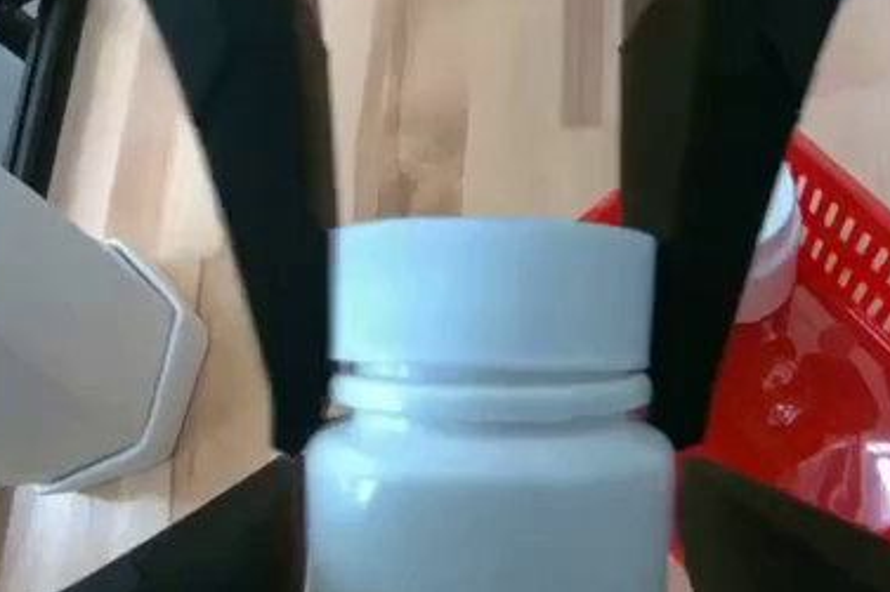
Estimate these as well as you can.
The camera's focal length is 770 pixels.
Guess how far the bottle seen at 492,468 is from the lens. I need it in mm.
Roughly 74 mm from the viewpoint.
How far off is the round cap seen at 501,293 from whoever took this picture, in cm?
That's 7.5 cm.
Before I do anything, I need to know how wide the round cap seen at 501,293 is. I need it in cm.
Around 1.5 cm, I'd say.
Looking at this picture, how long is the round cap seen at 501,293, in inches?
around 1.4 in
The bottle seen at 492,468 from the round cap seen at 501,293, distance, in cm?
Estimated: 1.7 cm.
